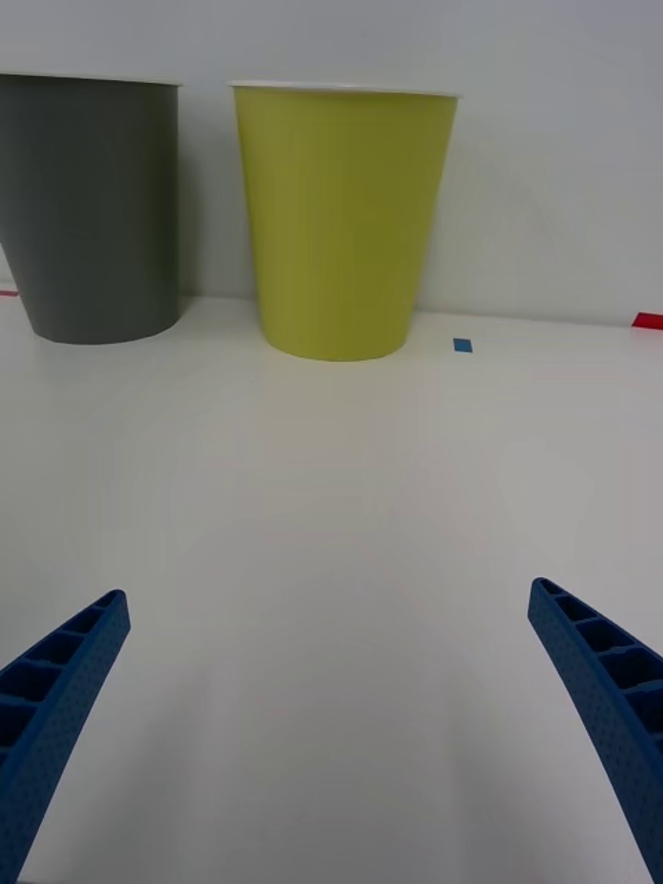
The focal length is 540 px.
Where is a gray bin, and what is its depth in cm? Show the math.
Location: (93, 207)
Opposite edges: (90, 79), (90, 344)
Apparent size = 344 - 79 = 265 px
Actual size ≈ 23.3 cm
Depth = focal length * actual size / apparent size = 540 * 23.3 / 265 = 47.5 cm
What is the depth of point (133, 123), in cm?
46.1
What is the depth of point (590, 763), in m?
0.216
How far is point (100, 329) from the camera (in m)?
0.547
